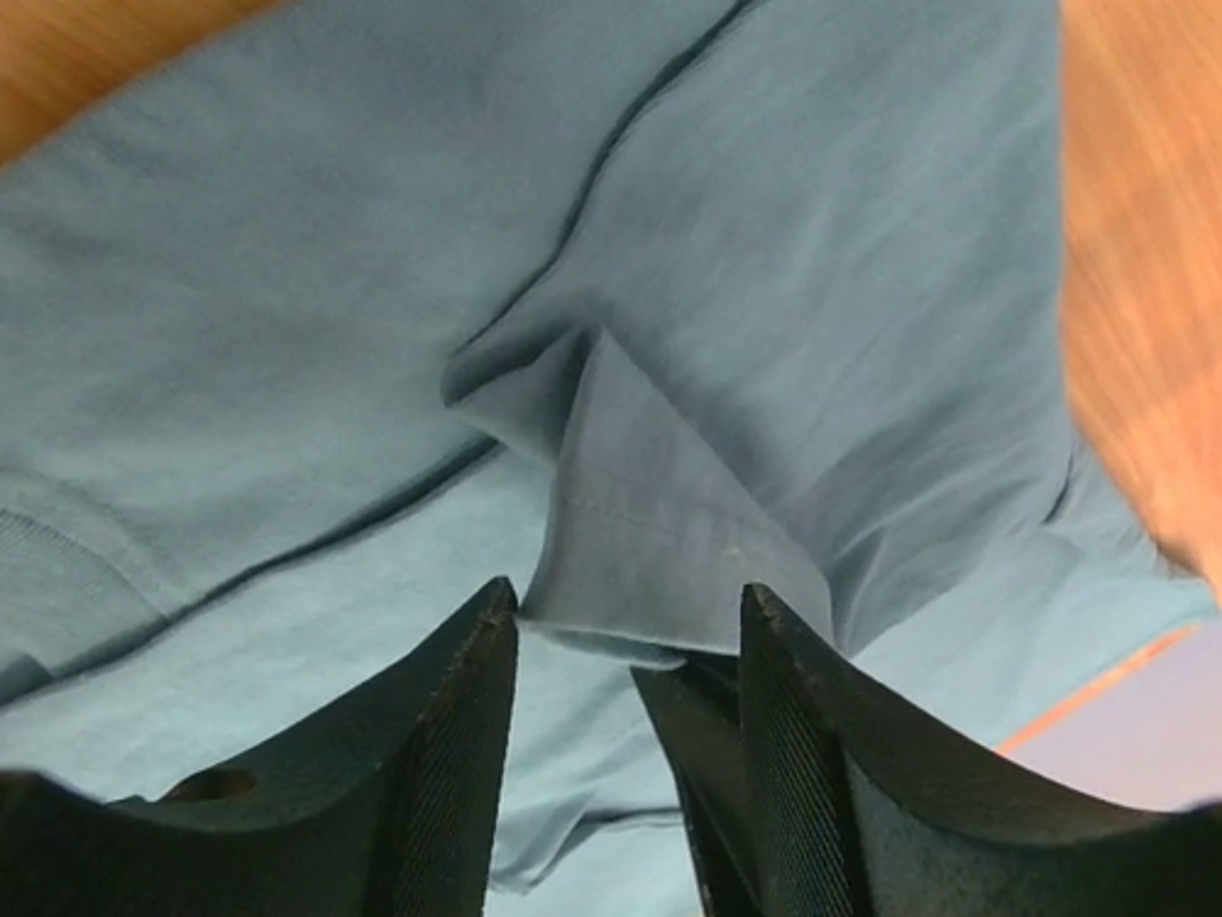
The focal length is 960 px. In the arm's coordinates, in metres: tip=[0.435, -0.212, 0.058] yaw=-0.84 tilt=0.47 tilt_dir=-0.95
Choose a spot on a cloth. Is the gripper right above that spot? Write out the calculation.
Cloth: pixel (597, 253)
Spot straight below the gripper: (621, 598)
Offset right in the picture ≈ 0.014 m, after correcting for the viewing angle (in raw pixels, the point is left of the landing spot)
Offset up in the picture ≈ 0.036 m
Picture right, in the arm's axes = (cos(yaw), sin(yaw)) = (cos(-0.84), sin(-0.84)) = (0.667, -0.745)
Picture up, in the arm's axes = (-sin(yaw), cos(yaw)) = (0.745, 0.667)
Move = offset right × picture right + offset up × picture up = 0.014 × (0.667, -0.745) + 0.036 × (0.745, 0.667) = (0.036, 0.014) m
Target = tip + move = (0.435, -0.212) + (0.036, 0.014) = (0.471, -0.198) m
Length of the move = √(0.036² + 0.014²) = 0.039 m
Lined up (within 0.02 m)? 0.039 ≥ 0.02, so no
